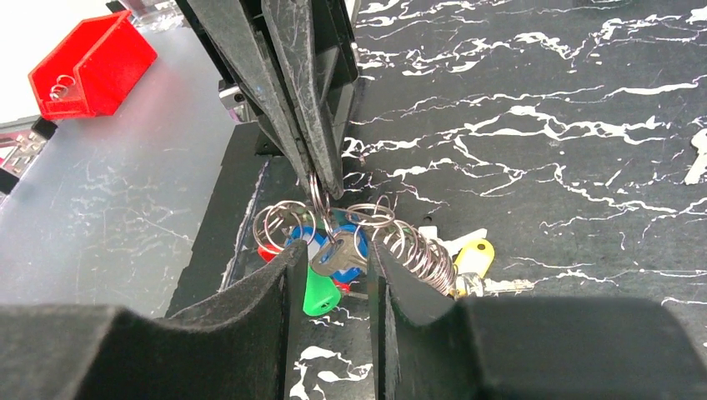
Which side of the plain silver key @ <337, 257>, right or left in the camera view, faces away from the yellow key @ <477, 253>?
left
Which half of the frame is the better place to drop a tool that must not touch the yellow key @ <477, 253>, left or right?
left
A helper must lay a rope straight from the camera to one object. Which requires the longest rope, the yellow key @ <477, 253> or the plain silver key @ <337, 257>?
the yellow key
